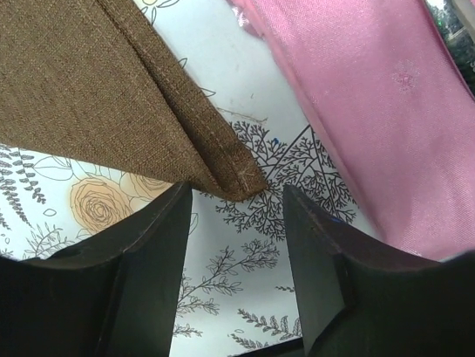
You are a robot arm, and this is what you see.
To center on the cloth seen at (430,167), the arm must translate right.
